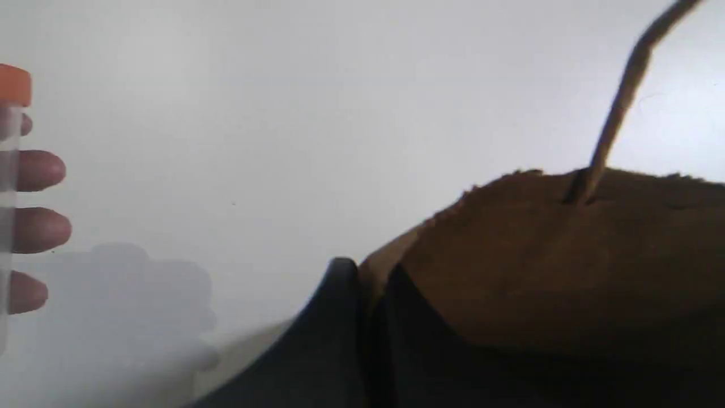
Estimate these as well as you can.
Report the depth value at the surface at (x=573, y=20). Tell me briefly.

From the viewpoint of this photo, the surface at (x=573, y=20) is 15.7 inches away.

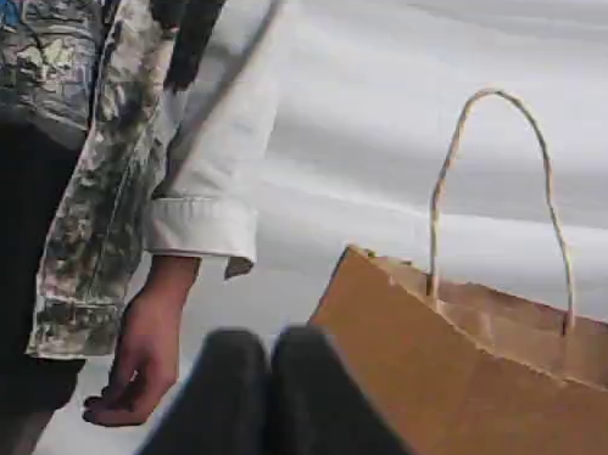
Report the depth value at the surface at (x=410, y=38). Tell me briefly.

From the viewpoint of this photo, the surface at (x=410, y=38) is 49.4 inches away.

